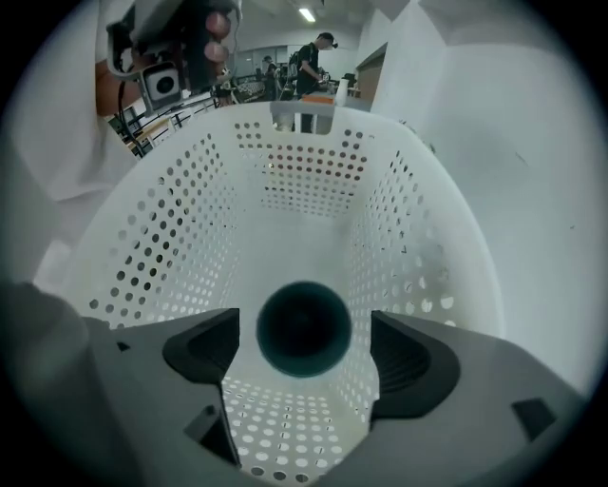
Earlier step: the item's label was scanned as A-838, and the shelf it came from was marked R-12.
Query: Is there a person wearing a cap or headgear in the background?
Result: Yes, a person in dark clothes with something on their head is standing in the background.
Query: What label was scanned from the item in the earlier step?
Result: The item's label was scanned as A-838.
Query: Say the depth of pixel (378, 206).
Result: 7.6 inches
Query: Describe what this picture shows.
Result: A gripper holds a dark, round-ended object over a white plastic basket full of holes, with people standing in a room in the background.
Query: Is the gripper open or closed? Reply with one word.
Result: Open
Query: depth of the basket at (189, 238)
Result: 6.3 inches
